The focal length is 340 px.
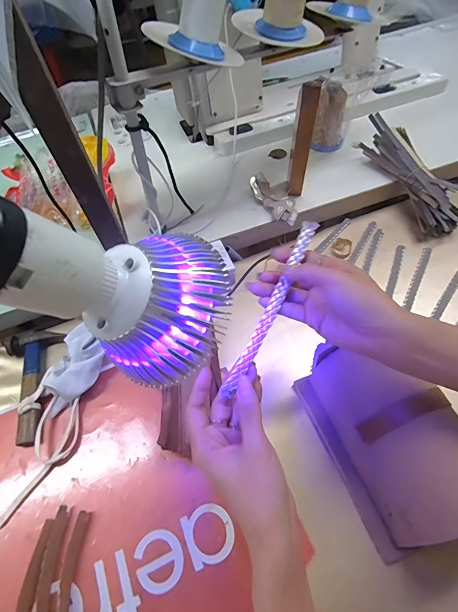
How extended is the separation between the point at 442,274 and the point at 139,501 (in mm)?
548

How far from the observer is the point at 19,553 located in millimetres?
377

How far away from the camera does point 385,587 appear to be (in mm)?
344

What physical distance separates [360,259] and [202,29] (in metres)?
0.39

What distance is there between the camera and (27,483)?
0.41 metres

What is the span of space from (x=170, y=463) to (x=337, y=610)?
22.8 centimetres

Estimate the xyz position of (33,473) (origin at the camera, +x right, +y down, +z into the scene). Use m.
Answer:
(-0.243, 0.207, 0.418)

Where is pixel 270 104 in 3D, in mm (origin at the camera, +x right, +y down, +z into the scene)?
(91, -441, 740)

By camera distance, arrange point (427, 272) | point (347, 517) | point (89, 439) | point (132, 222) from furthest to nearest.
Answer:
point (132, 222), point (427, 272), point (89, 439), point (347, 517)

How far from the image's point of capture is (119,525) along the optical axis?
0.38 meters

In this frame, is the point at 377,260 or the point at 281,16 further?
the point at 377,260

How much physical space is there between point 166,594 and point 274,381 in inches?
10.27

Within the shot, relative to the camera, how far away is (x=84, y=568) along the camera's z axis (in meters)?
0.37

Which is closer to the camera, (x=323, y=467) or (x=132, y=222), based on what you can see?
(x=323, y=467)

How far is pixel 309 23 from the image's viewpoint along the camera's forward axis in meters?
0.47

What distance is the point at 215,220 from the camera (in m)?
0.59

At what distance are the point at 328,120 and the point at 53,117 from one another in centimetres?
48.2

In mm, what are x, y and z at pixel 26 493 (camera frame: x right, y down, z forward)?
(-245, 226, 409)

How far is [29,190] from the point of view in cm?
60.0

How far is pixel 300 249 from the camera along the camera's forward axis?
340mm

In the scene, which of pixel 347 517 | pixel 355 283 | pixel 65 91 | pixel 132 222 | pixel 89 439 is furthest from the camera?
pixel 65 91

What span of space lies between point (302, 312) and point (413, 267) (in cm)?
32.4

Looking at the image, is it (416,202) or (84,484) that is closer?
(84,484)
